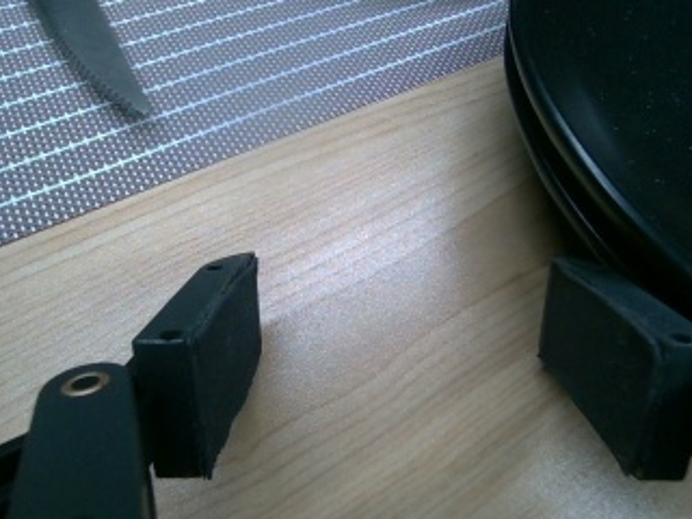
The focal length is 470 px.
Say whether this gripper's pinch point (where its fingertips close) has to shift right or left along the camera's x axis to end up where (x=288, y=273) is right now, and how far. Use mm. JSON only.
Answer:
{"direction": "left", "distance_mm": 27}

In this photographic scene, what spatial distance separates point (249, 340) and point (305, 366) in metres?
0.02

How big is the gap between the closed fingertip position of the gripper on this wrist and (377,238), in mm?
17

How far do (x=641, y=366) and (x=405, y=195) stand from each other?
77 mm

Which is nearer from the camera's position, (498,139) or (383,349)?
(383,349)

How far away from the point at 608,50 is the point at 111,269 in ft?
0.47

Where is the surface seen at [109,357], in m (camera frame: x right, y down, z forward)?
(-0.052, 0.022, 0.103)

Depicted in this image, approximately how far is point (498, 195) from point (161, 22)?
0.426 feet

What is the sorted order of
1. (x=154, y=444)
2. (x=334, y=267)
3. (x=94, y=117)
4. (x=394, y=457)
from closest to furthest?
(x=154, y=444) < (x=394, y=457) < (x=334, y=267) < (x=94, y=117)

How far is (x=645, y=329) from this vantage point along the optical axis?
0.215ft

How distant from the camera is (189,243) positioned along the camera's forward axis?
119 millimetres

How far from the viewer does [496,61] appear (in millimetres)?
162

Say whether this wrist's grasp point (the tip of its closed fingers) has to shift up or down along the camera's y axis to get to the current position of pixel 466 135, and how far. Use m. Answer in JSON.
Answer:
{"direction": "up", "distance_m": 0.046}

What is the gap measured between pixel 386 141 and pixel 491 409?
81 millimetres

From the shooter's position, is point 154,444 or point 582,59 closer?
point 154,444

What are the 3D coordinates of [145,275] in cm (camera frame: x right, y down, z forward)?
(-4.8, 0.4, 11.4)

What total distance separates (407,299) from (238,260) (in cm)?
4.3

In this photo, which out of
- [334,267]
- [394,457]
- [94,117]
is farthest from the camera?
[94,117]

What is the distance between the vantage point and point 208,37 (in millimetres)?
161

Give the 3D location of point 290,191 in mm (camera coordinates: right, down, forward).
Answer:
(-15, -19, 129)

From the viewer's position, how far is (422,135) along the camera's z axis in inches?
5.60

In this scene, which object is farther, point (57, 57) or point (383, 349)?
point (57, 57)

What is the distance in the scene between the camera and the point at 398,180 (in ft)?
0.43

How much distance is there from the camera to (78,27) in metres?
0.15

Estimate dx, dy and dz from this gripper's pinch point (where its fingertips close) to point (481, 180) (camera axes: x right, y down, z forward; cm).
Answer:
(2.6, -3.1, 2.1)

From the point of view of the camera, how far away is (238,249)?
0.12 metres

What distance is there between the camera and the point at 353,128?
0.467 ft
